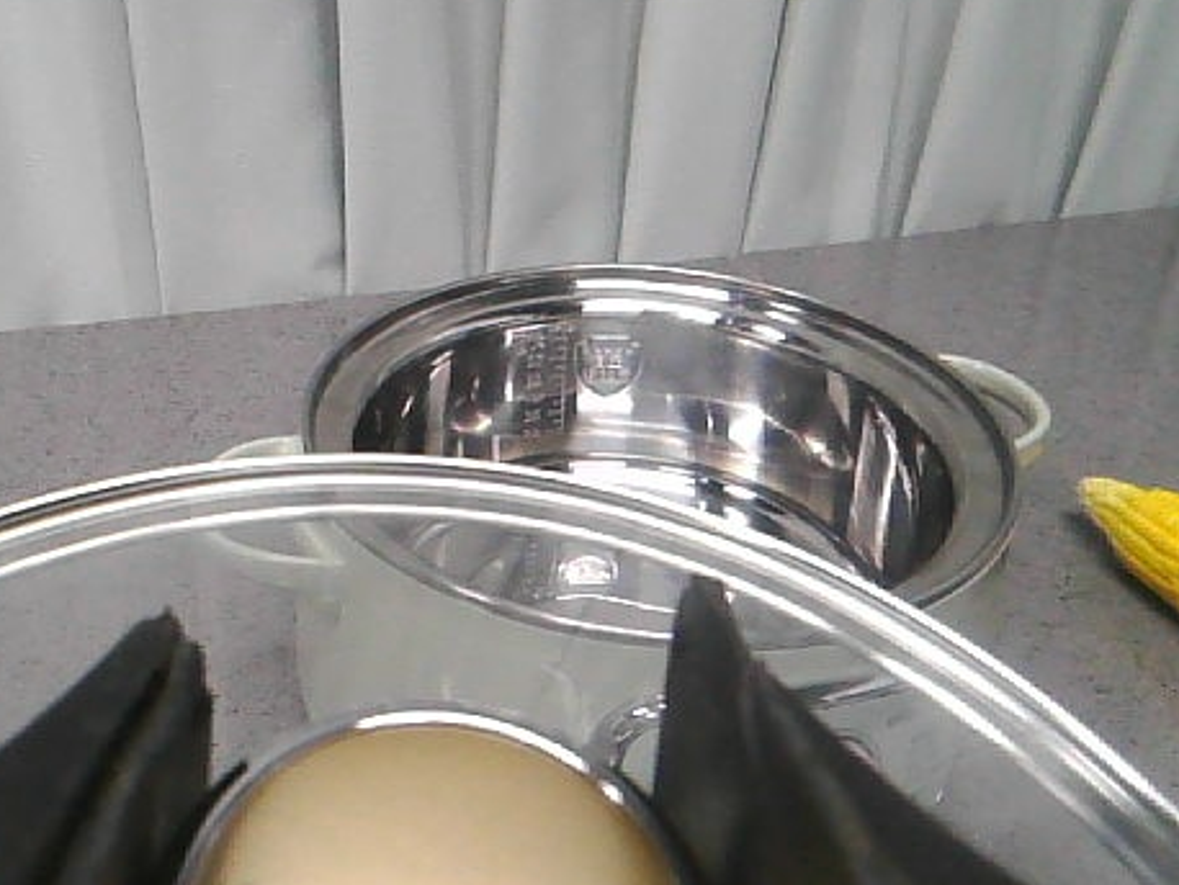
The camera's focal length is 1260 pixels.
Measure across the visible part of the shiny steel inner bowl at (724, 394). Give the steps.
Real size ≈ 23.1 cm
Edge pixels: (370, 325), (1014, 488)
Size in pixels = sqrt((1014 - 370)^2 + (488 - 325)^2) = 664 px
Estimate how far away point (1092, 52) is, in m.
0.883
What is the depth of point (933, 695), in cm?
18.0
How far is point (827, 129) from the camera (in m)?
0.858
